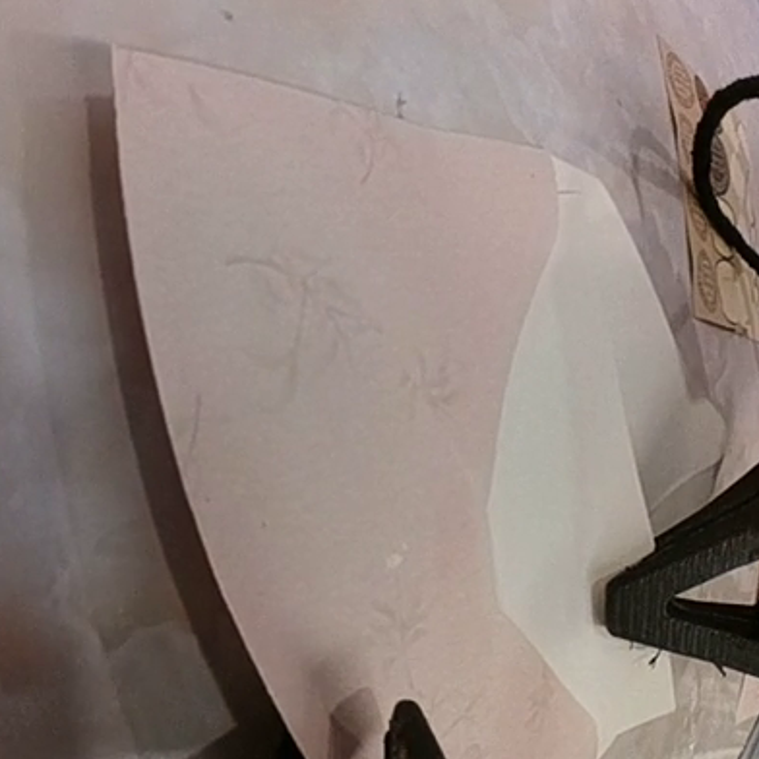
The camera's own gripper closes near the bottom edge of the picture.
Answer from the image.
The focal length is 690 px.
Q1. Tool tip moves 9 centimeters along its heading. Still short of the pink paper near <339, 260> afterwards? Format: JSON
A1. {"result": false}

